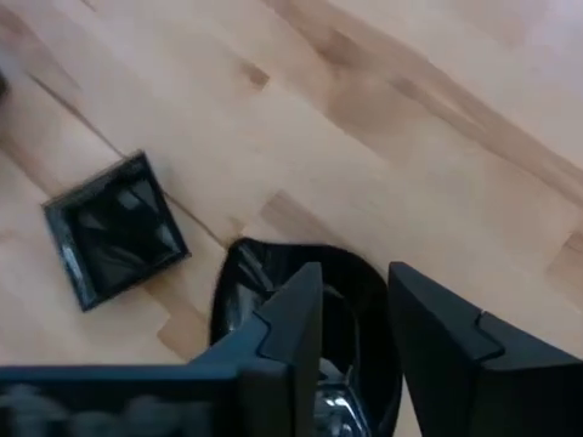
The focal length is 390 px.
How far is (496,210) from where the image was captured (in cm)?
19.1

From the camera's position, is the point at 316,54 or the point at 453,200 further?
the point at 316,54

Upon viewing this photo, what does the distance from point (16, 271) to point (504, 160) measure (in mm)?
272

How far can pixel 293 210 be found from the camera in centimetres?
21.1

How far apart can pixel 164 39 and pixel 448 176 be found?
0.181 m

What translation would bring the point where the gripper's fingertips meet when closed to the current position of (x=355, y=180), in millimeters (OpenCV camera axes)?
(14, -38, 99)

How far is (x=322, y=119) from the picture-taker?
0.215 meters

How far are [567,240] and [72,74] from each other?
0.290 metres

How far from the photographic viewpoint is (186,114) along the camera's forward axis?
9.03 inches

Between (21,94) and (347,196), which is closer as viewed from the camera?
(347,196)

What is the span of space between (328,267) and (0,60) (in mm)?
238

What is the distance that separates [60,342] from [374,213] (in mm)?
182

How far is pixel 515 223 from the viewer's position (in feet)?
0.619

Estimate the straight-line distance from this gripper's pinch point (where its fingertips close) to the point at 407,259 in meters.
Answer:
0.097

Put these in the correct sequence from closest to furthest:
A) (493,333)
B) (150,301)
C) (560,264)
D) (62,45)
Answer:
(493,333) < (560,264) < (150,301) < (62,45)

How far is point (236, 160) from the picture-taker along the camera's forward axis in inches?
8.67

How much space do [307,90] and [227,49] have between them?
0.054 m

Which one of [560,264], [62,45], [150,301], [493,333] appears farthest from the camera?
[62,45]

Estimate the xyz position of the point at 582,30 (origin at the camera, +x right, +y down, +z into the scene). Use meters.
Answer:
(0.154, -0.100, 0.195)

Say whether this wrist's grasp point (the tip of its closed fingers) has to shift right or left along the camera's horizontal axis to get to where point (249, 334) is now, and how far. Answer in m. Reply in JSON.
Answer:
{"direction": "left", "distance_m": 0.027}

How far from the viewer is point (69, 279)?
228 millimetres

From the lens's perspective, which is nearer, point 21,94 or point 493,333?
point 493,333

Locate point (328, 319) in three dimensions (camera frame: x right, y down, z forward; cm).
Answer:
(1.9, 5.1, 19.8)

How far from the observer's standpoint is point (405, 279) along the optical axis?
90 millimetres

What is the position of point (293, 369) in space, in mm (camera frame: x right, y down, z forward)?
(0, 23, 62)

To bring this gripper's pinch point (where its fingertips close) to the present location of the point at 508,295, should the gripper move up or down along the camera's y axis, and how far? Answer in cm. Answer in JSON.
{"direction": "down", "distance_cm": 2.0}

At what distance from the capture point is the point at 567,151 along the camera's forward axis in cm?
18.8
